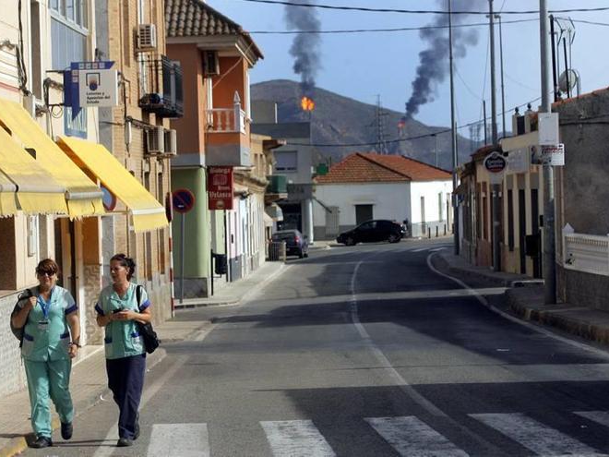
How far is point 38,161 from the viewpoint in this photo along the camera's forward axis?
1479cm

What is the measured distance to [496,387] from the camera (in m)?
14.3

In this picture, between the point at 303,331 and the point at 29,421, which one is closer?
the point at 29,421

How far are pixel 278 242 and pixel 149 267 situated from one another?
3741 cm

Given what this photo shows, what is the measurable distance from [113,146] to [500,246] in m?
23.5

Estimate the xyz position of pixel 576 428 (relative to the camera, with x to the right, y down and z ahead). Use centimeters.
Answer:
(251, 185, 1121)

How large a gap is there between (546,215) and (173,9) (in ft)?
55.1

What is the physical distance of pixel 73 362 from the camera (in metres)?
18.7

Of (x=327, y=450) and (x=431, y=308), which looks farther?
(x=431, y=308)

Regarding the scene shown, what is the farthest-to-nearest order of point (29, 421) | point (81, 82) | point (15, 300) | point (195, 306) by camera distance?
point (195, 306), point (81, 82), point (15, 300), point (29, 421)

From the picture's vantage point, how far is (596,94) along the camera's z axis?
2702 centimetres

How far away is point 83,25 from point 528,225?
21.2 metres

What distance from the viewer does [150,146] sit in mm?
27400

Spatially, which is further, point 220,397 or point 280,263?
point 280,263

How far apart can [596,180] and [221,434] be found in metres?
17.7

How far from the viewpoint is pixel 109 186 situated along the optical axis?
60.7 feet

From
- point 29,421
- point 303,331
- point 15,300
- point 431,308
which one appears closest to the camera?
point 29,421

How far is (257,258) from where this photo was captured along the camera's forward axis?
56896mm

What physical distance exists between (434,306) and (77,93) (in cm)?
1381

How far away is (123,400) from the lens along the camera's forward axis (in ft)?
36.4

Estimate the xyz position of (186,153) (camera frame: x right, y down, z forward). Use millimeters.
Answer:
(-3682, -2340, 37649)

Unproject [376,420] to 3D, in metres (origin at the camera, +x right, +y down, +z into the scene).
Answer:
(0.72, 1.90, 12.00)

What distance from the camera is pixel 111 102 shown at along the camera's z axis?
18.3 m
